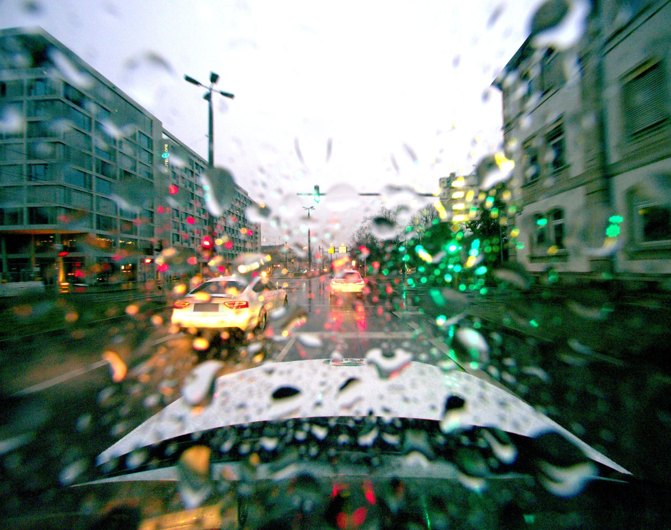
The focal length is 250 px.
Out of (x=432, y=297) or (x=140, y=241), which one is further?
(x=140, y=241)

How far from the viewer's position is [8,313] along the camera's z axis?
974 cm

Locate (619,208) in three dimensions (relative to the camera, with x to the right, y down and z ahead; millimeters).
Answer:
(9802, -1894, 8806)

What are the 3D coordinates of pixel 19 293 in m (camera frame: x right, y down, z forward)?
(-23.20, 2.17, 18.15)

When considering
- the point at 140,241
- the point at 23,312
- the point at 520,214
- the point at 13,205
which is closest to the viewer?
the point at 23,312

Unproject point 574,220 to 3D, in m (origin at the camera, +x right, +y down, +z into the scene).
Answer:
(9.67, -1.74, 10.38)

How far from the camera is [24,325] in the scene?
21.4 ft

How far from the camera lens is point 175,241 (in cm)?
5739

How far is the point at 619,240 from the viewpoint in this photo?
8.83 m

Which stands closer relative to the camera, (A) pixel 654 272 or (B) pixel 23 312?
(A) pixel 654 272

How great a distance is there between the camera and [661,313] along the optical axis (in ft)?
21.6

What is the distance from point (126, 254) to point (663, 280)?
6304cm

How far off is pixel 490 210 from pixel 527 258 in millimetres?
3806

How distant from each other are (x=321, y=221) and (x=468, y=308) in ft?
189

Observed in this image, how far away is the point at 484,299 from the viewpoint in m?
11.4

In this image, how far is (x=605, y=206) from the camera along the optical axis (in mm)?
9161

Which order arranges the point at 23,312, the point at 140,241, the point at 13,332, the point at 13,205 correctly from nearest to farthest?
the point at 13,332
the point at 23,312
the point at 13,205
the point at 140,241

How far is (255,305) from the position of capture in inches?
218

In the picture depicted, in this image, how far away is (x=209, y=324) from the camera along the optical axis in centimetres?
486

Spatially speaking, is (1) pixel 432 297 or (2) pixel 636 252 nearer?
(2) pixel 636 252

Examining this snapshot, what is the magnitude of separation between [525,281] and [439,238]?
213 inches

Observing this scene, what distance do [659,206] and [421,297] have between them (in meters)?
8.50

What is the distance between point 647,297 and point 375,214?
62.2 meters
